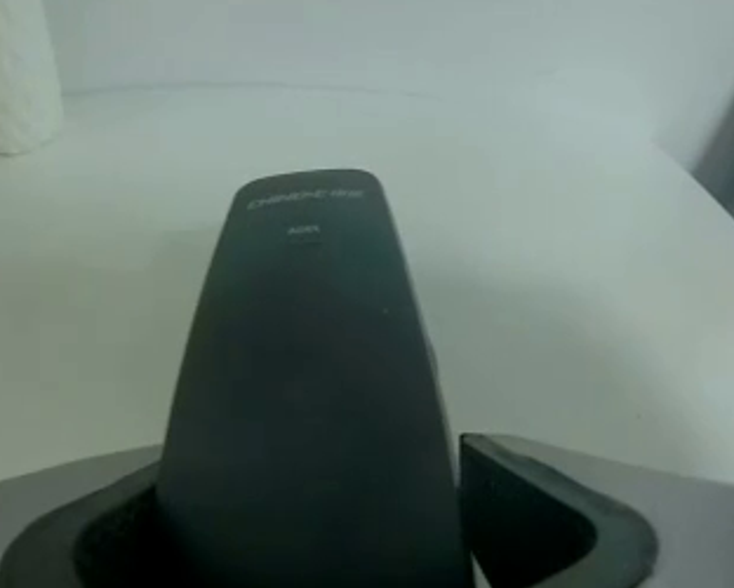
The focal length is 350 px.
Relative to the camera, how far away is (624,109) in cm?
34.9

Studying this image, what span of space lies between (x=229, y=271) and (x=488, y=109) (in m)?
0.328

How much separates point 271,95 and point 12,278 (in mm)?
227

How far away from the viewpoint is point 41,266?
4.89 inches

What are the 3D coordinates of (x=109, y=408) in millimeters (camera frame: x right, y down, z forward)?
(-86, 40, 102)

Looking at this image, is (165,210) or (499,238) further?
(499,238)

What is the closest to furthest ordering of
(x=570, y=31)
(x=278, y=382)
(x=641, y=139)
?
(x=278, y=382) → (x=570, y=31) → (x=641, y=139)

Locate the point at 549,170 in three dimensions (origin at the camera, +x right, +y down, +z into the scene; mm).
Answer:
(153, -101, 270)

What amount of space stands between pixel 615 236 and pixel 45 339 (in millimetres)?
335

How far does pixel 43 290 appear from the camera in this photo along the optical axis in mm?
119

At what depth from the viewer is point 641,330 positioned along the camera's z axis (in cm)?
17.9

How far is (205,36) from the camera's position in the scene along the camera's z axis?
0.229 m

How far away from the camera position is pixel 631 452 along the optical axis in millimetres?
132

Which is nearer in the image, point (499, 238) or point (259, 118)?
point (499, 238)

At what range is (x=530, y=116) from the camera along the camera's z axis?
332mm

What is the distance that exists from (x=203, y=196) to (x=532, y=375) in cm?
18.3

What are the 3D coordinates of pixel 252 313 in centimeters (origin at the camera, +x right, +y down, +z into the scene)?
(-2.9, 0.5, 8.6)

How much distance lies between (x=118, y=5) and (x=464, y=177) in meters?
0.302

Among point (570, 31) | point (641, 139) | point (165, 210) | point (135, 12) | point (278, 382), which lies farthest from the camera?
point (641, 139)

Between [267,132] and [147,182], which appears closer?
[147,182]

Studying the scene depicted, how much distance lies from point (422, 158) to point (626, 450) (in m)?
0.208

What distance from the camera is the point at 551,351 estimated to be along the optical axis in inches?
6.18

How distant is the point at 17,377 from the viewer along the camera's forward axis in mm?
96
